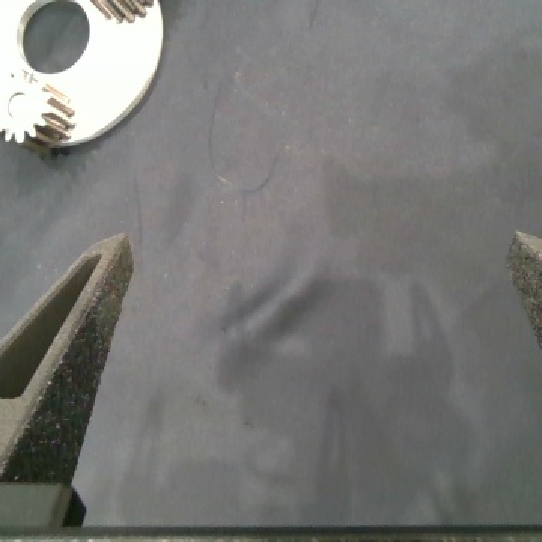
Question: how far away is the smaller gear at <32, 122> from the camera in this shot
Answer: Roughly 11.5 inches.

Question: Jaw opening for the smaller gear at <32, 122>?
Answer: Roughly 1.8 inches.

